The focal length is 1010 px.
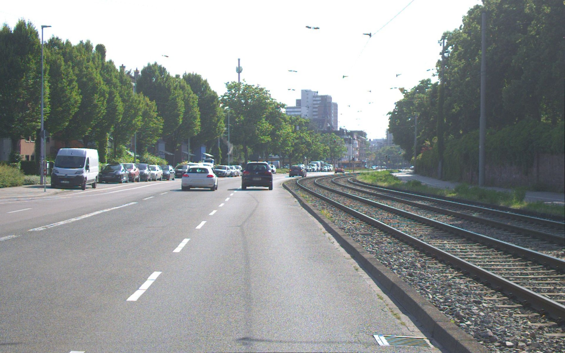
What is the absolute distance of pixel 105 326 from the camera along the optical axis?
30.7ft

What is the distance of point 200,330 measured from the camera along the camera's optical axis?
9.28 metres

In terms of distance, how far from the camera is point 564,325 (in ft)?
32.7

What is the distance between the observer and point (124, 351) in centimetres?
816

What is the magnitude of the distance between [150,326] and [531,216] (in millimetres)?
20847

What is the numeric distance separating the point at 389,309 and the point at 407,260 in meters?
5.03

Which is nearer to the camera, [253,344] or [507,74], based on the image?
[253,344]

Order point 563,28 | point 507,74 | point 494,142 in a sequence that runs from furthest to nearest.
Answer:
point 507,74
point 494,142
point 563,28

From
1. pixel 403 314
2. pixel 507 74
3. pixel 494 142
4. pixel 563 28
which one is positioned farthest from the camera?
pixel 507 74

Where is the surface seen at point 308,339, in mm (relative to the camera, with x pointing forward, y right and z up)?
(8985, 248, -1472)

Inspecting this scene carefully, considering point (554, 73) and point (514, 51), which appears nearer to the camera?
point (554, 73)

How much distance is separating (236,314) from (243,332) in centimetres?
119

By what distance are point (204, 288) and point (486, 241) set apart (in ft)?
31.7

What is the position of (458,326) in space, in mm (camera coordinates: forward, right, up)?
(9033, 1590, -1369)

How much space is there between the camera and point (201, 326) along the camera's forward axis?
9.42 meters

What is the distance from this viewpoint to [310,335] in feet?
30.0

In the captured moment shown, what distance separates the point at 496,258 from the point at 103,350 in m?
10.6

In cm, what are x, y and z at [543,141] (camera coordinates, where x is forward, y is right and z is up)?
(4866, 1268, 149)

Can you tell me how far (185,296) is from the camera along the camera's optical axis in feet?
38.6

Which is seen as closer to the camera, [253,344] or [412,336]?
[253,344]

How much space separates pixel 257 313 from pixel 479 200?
100 feet

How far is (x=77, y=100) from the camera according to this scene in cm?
7047

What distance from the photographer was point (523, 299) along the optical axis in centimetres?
1169
